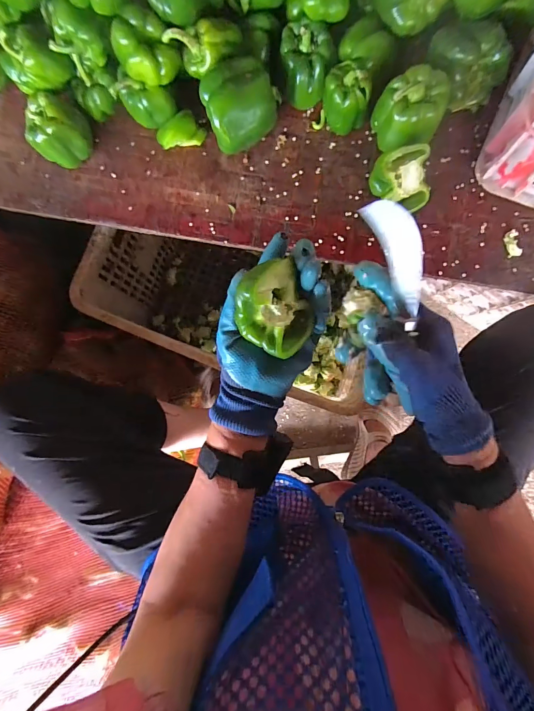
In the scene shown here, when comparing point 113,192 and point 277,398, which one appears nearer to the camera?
point 277,398

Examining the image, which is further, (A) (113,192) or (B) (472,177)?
(A) (113,192)

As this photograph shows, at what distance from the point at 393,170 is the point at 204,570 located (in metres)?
0.49

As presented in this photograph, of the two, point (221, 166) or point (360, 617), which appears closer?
point (360, 617)

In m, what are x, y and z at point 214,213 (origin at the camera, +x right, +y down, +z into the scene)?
(-0.075, -0.204, 0.494)

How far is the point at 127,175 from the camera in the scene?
516 millimetres

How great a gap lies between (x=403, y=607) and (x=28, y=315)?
0.63 m

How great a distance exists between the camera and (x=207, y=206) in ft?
1.62

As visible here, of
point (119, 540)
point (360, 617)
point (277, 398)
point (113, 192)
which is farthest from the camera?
point (113, 192)

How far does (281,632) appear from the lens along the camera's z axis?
243mm

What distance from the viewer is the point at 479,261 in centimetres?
45.6

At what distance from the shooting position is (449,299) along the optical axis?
0.75 metres

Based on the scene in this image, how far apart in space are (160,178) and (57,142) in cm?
13.5

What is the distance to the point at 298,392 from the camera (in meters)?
0.53

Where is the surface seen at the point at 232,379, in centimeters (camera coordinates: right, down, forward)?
(-3.3, 2.3, 32.7)

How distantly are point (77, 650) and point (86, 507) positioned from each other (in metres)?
0.33

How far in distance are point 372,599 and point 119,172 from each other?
61.4 cm

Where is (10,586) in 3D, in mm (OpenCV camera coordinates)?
(-409, 368, 548)

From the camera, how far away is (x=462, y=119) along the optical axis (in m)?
0.47

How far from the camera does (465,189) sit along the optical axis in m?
0.47

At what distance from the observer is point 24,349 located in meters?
0.54

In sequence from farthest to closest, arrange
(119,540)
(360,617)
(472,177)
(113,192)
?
(113,192) > (472,177) > (119,540) > (360,617)
